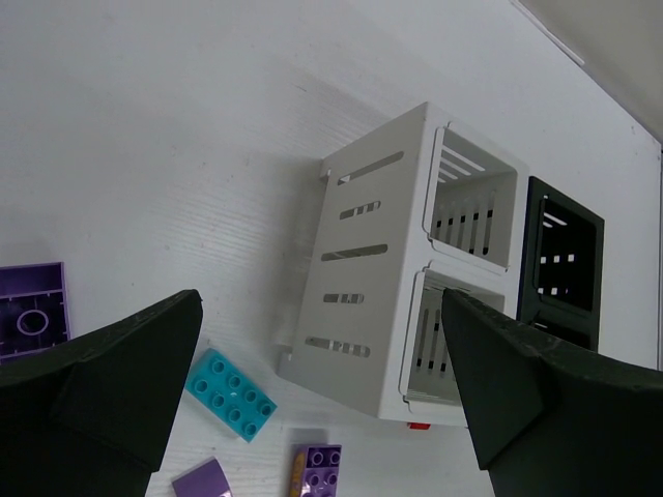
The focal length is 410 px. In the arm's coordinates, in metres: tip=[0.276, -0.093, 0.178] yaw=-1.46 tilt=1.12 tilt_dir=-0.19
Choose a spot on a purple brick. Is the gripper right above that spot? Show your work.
Purple brick: pixel (316, 463)
Spot straight below the gripper: (206, 307)
Offset right in the picture ≈ 0.082 m
Offset up in the picture ≈ -0.118 m
Picture right, in the arm's axes = (cos(yaw), sin(yaw)) = (cos(-1.46), sin(-1.46)) = (0.111, -0.994)
Picture up, in the arm's axes = (-sin(yaw), cos(yaw)) = (0.994, 0.111)
Move = offset right × picture right + offset up × picture up = 0.082 × (0.111, -0.994) + (-0.118) × (0.994, 0.111) = (-0.108, -0.095) m
Goal = tip + move = (0.276, -0.093) + (-0.108, -0.095) = (0.168, -0.188) m
Distance to move = √((-0.108)² + (-0.095)²) = 0.144 m
Lined up (within 0.02 m)? 0.144 ≥ 0.02, so no
